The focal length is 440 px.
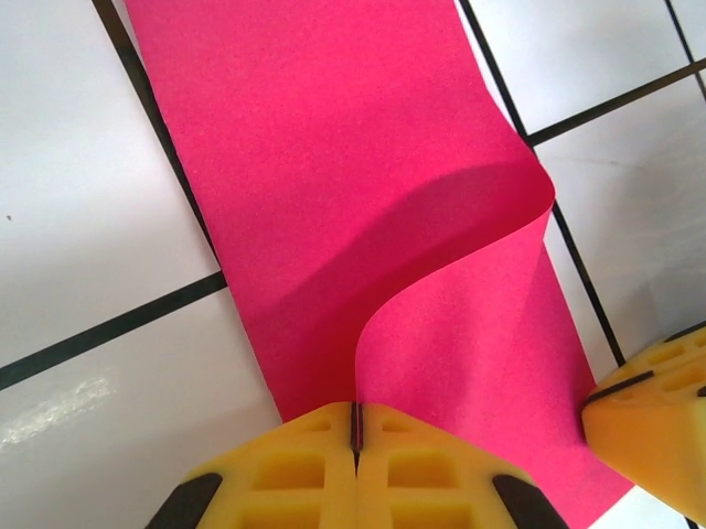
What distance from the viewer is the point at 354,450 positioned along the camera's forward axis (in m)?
0.071

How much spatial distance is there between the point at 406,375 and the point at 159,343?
5.9 cm

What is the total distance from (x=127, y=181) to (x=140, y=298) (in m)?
0.026

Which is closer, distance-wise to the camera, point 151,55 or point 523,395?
point 151,55

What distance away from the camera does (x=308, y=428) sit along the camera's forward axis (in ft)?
0.259

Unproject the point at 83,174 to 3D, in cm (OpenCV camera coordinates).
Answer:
(-5.7, -2.0, 9.2)

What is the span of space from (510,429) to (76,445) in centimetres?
10.8

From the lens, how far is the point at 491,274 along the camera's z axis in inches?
4.89

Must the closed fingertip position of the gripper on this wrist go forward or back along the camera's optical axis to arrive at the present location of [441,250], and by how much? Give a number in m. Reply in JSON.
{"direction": "forward", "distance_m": 0.027}

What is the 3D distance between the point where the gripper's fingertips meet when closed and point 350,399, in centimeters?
1.3

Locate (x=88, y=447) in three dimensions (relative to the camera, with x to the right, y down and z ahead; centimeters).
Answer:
(-5.3, 3.7, 8.7)

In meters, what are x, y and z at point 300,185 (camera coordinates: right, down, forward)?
(-0.012, -0.020, 0.108)

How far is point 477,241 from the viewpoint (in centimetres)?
12.5

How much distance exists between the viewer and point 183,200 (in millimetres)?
99

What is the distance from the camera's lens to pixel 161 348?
0.094m

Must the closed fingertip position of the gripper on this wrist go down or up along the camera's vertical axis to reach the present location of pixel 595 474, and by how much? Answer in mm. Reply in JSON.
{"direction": "down", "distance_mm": 30}

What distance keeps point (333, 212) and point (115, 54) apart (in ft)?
0.199

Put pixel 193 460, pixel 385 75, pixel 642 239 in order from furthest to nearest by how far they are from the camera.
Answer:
pixel 642 239 → pixel 385 75 → pixel 193 460

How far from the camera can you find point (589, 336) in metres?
0.139

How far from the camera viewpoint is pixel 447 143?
12.6 centimetres

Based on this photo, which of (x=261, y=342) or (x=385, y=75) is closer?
(x=261, y=342)

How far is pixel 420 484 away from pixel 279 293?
52 mm

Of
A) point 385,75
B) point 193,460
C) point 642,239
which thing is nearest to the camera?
point 193,460

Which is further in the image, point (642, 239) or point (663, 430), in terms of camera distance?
point (642, 239)

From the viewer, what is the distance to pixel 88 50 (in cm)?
9.5

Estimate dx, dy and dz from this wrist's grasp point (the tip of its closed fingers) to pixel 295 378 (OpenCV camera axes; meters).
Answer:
(-0.015, -0.008, 0.009)

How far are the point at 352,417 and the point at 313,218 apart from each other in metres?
0.049
